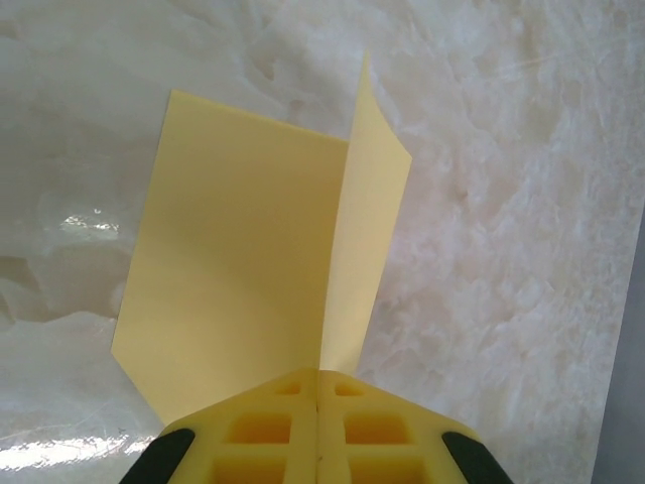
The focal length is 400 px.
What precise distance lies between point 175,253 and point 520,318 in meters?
0.284

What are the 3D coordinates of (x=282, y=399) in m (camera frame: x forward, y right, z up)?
(0.075, -0.006, -0.029)

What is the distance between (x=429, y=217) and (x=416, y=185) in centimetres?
2.3

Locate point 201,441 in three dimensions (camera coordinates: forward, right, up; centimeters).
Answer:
(6.1, -1.8, -3.0)

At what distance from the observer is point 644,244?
547 mm

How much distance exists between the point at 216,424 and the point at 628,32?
1.695 ft

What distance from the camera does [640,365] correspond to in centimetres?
53.4

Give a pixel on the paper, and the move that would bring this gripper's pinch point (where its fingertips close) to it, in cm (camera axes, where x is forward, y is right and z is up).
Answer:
(243, 273), offset (6.9, -3.1, 2.3)

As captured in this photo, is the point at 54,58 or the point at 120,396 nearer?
the point at 54,58

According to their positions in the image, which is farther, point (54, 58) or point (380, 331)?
point (380, 331)

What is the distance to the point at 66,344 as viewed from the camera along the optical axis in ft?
0.428

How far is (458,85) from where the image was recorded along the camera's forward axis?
0.238 m

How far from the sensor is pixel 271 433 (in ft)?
0.237

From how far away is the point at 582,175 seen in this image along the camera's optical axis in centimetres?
36.2

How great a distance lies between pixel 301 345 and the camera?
18.2cm

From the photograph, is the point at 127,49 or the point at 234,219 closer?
the point at 127,49

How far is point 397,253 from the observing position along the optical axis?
222 millimetres

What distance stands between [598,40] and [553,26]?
8.7cm
